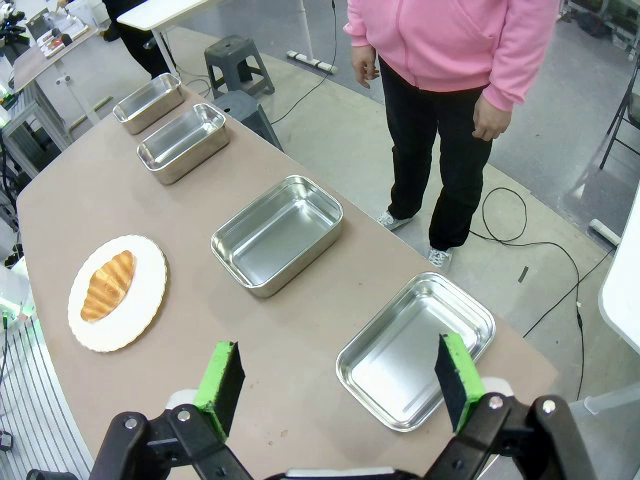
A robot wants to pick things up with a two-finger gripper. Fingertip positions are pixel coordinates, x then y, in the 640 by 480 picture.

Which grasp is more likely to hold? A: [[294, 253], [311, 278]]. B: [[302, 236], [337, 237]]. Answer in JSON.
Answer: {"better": "A", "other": "finger_hits_object"}

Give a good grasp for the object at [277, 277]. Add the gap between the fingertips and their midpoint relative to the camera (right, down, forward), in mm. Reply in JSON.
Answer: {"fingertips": [[280, 264], [325, 266]], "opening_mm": 67, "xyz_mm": [-26, 26, 518]}

